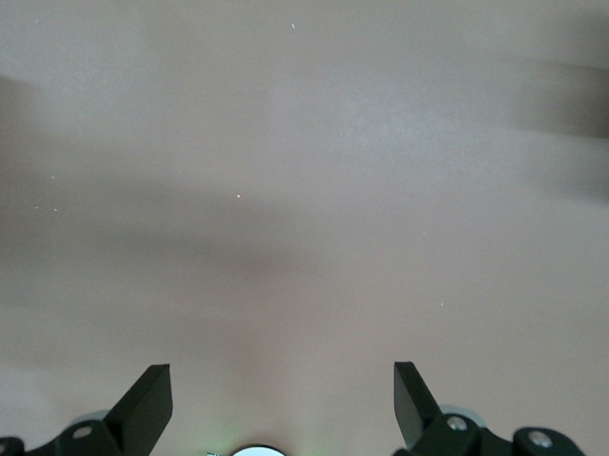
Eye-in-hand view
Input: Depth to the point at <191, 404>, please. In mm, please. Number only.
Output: 711
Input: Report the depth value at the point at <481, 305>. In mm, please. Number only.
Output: 642
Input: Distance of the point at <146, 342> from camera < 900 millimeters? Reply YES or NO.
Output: YES
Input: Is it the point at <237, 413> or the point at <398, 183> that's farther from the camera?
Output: point at <237, 413>
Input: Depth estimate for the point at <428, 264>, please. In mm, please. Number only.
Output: 633
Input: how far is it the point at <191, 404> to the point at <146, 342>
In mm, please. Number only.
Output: 148
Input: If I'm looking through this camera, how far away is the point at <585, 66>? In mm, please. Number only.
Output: 561
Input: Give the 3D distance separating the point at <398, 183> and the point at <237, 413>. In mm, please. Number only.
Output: 517
